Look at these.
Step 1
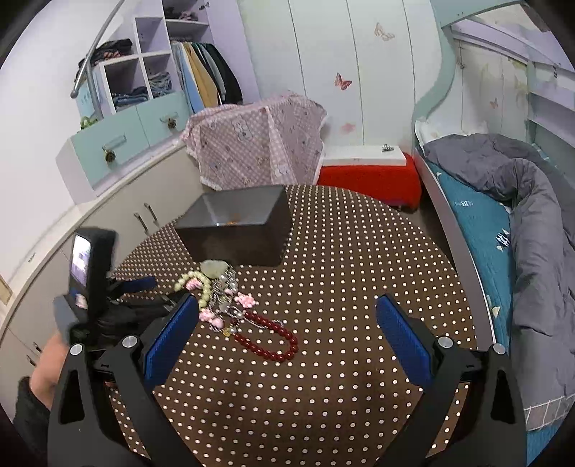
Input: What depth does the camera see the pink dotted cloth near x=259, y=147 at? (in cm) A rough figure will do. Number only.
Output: 96
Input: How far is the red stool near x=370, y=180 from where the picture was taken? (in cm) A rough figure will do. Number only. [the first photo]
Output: 130
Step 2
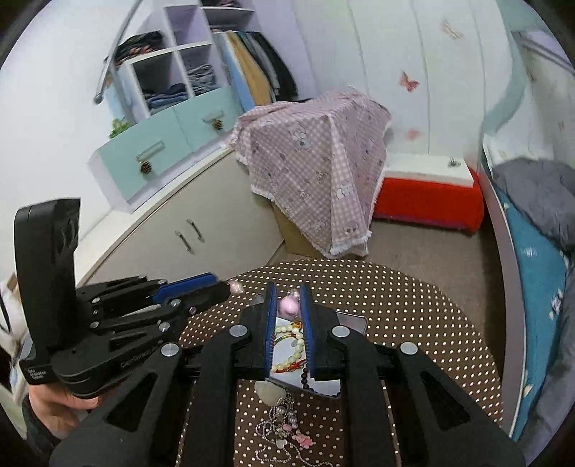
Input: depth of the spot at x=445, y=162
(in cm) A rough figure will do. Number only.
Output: 106
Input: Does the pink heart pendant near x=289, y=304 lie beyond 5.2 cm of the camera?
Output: yes
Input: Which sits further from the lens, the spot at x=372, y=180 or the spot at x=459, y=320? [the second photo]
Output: spot at x=372, y=180
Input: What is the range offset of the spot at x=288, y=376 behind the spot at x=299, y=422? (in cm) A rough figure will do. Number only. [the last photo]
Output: 5
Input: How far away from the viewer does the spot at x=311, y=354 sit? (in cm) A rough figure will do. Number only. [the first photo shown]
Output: 18
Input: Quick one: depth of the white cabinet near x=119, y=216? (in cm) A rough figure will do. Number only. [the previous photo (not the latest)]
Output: 67
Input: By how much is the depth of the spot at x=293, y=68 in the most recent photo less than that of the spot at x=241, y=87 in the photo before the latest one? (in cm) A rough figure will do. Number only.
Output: 18
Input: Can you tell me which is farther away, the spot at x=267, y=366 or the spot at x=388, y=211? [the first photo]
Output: spot at x=388, y=211
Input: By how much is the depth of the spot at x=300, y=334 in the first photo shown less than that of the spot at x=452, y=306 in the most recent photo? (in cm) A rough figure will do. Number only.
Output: 3
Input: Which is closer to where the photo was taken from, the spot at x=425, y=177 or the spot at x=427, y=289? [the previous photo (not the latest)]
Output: spot at x=427, y=289
